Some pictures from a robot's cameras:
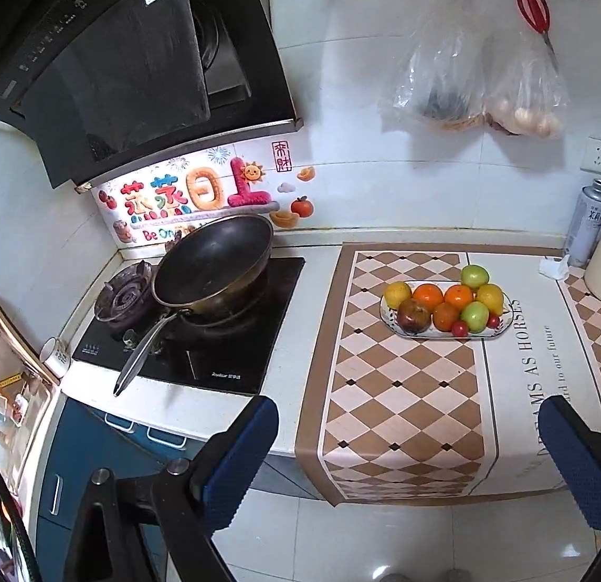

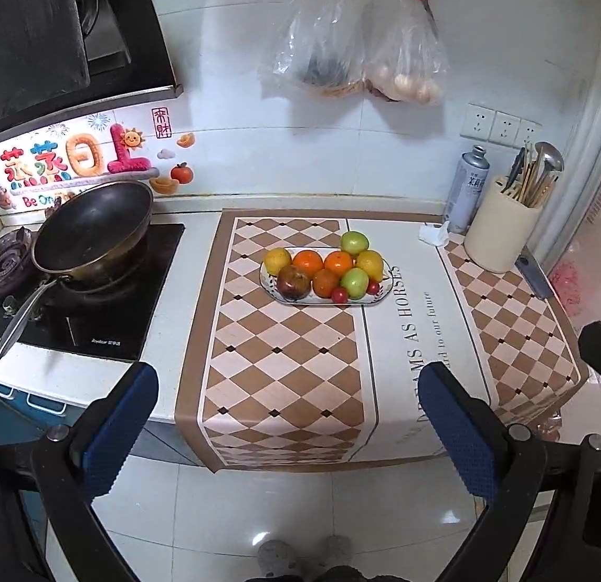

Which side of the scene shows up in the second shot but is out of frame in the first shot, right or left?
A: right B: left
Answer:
A
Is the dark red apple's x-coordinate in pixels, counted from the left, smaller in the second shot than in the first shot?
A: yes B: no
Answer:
A
